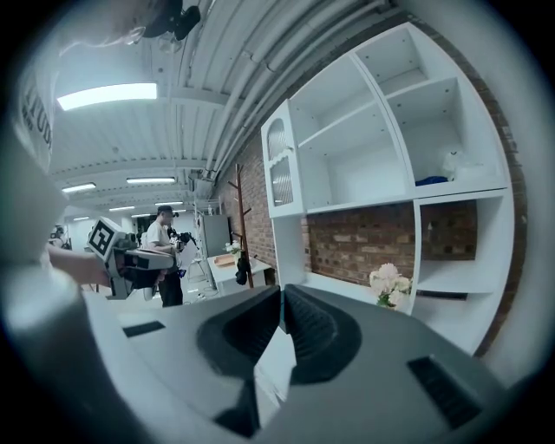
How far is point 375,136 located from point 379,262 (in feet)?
2.065

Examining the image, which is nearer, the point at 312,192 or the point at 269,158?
the point at 312,192

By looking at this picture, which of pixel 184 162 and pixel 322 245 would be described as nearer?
pixel 322 245

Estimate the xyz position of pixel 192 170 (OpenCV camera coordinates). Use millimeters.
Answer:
(-2426, -1391, 3077)

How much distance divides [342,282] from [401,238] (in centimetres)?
41.2

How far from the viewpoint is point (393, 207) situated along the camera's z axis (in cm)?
52.1

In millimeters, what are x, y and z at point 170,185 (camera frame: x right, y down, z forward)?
(-3581, -1159, 3419)

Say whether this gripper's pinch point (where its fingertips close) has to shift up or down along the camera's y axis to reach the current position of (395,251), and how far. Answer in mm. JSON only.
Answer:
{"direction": "down", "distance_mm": 102}

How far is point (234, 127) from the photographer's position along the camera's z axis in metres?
1.428

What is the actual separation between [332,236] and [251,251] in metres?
1.397

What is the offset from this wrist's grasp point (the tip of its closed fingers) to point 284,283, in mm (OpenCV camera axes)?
(26, 363, 719)

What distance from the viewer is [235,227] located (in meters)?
2.431

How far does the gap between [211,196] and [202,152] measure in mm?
2116

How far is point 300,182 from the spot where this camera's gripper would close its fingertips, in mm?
527

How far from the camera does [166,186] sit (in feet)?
11.004

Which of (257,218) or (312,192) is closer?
(312,192)

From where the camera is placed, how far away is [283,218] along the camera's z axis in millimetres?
854

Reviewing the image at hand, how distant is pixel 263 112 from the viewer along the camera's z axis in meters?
1.325

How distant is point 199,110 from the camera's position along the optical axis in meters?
1.364

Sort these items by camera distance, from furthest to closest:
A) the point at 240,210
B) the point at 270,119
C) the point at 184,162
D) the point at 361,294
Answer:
the point at 184,162 > the point at 240,210 > the point at 270,119 > the point at 361,294

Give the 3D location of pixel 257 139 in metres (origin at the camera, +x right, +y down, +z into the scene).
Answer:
(-0.297, -1.048, 1.507)

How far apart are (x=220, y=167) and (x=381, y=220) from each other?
282.2 cm

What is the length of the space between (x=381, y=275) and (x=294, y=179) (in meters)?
0.520

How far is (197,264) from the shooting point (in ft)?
12.443

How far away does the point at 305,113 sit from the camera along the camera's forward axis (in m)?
0.653

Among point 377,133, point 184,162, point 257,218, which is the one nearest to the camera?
point 377,133

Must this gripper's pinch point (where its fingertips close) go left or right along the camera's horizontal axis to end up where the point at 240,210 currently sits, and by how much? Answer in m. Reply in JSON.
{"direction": "left", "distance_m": 0.306}
